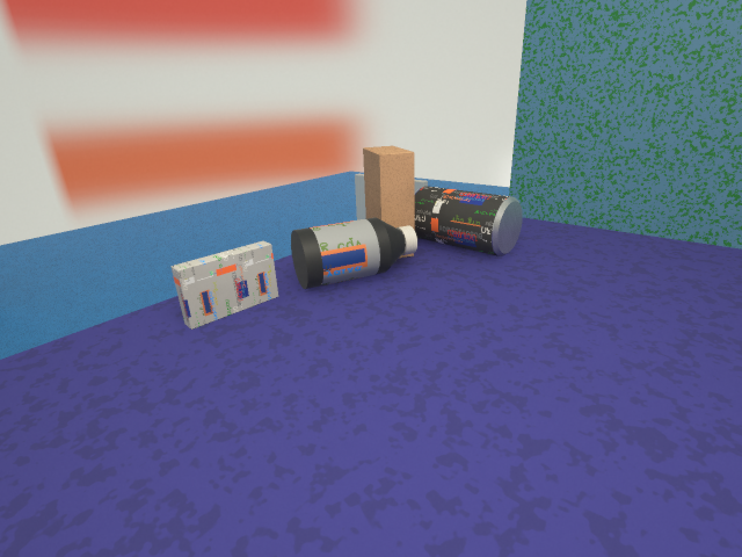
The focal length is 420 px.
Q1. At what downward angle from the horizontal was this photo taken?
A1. Approximately 23 degrees.

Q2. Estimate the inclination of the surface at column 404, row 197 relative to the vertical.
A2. Approximately 0 degrees.

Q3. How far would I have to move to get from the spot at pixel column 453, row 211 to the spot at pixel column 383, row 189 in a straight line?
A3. Approximately 86 mm.

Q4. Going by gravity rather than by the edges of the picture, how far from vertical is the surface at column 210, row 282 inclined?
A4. Approximately 0 degrees.

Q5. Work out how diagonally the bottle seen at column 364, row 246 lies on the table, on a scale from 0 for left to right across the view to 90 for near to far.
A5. Approximately 24 degrees.

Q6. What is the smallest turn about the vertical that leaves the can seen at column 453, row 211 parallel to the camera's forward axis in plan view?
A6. Approximately 46 degrees.

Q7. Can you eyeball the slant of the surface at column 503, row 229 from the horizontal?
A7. Approximately 89 degrees.

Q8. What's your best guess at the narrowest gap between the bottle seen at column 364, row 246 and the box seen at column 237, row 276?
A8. Approximately 26 mm.

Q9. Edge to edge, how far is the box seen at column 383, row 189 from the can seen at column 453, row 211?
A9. Approximately 8 mm.

